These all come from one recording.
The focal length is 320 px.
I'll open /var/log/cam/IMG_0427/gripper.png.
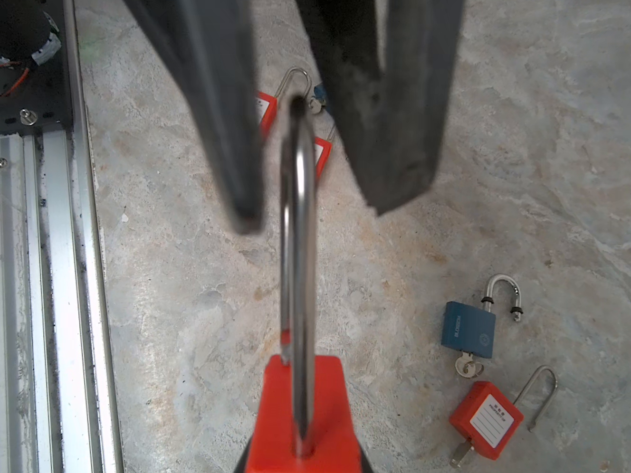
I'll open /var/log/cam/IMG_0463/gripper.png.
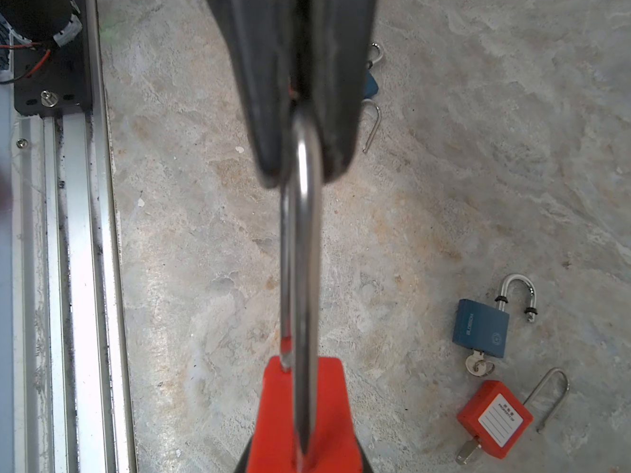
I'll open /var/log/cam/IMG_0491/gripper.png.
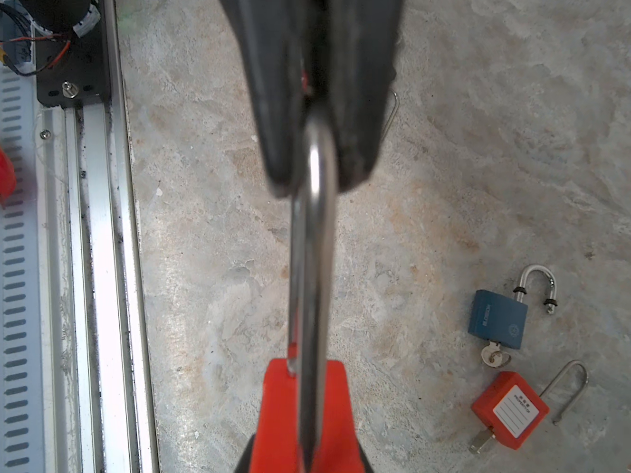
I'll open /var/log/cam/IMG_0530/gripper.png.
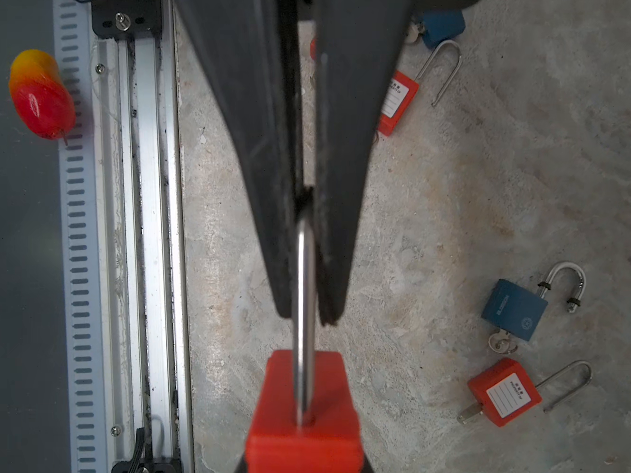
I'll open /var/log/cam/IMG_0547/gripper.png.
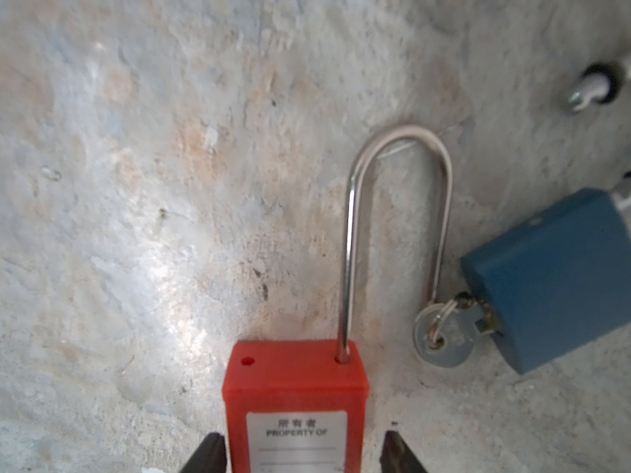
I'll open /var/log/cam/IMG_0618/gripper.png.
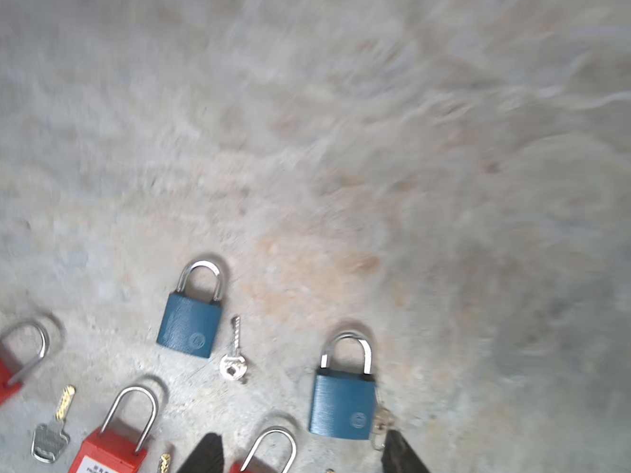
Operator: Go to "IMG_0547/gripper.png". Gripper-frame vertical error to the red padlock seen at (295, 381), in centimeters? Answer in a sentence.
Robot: The up/down move of the end effector in its own frame that lines it up with the red padlock seen at (295, 381) is 2.4 centimetres up.
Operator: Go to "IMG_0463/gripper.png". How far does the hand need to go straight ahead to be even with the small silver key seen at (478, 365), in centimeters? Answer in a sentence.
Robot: Along the tool axis, the small silver key seen at (478, 365) sits beyond the tool tip by 16.3 centimetres.
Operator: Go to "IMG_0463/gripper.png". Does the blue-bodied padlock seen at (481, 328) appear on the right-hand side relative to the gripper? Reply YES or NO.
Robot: YES
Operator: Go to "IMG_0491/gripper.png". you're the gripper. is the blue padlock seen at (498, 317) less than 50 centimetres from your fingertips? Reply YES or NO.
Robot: YES
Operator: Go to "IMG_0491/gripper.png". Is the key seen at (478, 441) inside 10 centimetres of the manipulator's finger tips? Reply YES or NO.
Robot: NO
